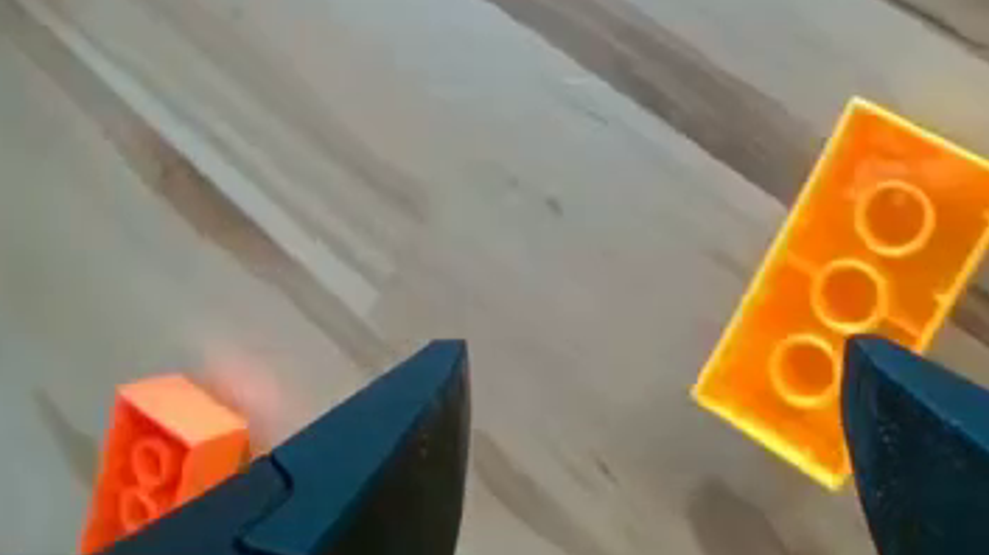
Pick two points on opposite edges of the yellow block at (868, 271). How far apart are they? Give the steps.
Physical size ~ 6.3 cm
Opposite edges: (771, 451), (941, 138)
Size in the image = sqrt((941 - 771)**2 + (451 - 138)**2) = 356 px
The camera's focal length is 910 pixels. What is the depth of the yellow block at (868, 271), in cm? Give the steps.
Depth = focal length * physical size / size in the image = 910 * 6.3 / 356 = 16.1 cm
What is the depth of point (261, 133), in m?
0.247
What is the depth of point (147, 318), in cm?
27.1
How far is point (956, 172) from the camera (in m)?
0.153
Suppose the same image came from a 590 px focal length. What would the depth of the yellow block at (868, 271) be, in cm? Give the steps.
Depth = focal length * physical size / size in the image = 590 * 6.3 / 356 = 10.4 cm
